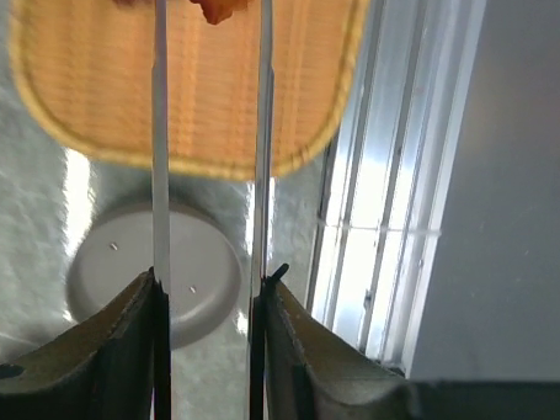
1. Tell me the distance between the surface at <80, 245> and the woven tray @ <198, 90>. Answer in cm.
12.4 cm
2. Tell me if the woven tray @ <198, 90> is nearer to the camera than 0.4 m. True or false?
true
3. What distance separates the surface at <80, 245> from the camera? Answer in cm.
29.9 cm
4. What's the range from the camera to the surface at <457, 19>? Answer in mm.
332 mm
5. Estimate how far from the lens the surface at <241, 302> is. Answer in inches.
13.6 in
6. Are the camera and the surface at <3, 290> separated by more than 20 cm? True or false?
true
